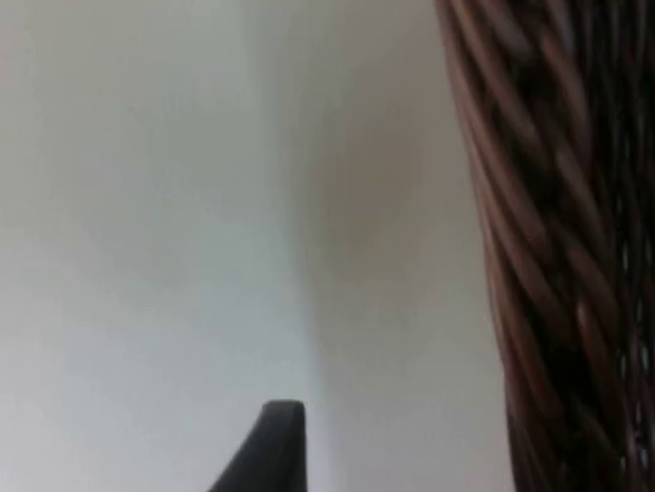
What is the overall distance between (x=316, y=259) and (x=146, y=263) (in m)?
0.04

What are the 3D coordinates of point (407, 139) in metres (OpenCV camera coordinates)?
(0.017, -0.023, 0.167)

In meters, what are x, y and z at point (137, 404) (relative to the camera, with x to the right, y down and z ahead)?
(-0.041, 0.034, 0.168)

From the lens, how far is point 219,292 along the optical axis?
6.56 inches

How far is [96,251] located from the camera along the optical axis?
16.1cm

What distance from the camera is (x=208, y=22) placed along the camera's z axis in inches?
6.18

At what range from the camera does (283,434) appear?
0.13 metres

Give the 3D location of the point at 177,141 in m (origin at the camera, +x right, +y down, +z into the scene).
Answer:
(-0.031, -0.022, 0.160)

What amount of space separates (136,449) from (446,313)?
2.95 inches

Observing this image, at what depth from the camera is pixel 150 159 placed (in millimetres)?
160

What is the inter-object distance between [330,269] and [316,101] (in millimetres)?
37

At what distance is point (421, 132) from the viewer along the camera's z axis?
0.17 metres

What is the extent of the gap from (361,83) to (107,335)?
76 mm

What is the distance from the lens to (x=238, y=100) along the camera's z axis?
0.16 metres

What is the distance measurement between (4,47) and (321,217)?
0.07m

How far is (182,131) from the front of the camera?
16.0cm

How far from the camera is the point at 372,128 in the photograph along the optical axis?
16.6 centimetres
